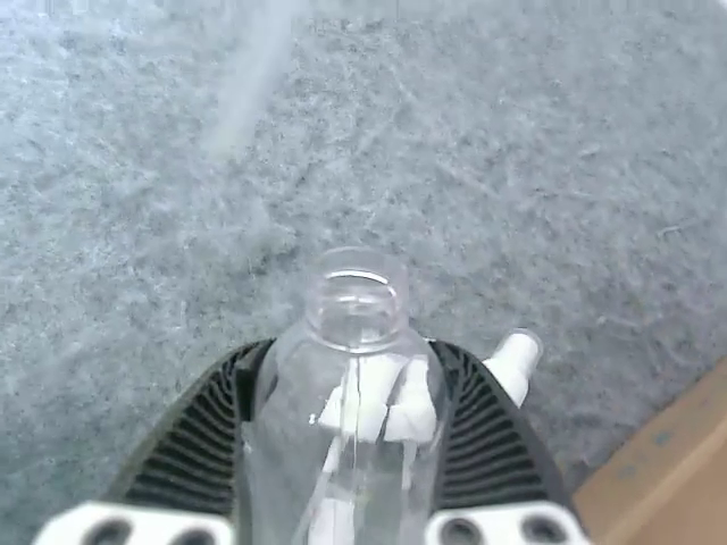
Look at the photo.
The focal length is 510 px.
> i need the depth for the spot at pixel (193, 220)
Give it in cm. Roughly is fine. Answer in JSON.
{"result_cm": 24}
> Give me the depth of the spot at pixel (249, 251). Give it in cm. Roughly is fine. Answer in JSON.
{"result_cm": 24}
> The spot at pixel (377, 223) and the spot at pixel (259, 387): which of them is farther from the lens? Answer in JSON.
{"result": "spot at pixel (377, 223)"}
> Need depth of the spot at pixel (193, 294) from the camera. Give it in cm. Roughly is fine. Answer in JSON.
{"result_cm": 23}
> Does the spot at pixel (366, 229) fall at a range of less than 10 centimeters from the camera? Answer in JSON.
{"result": false}
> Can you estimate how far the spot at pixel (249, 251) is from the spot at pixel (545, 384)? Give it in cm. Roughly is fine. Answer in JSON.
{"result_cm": 15}
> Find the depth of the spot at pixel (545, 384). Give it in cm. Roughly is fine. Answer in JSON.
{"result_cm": 24}
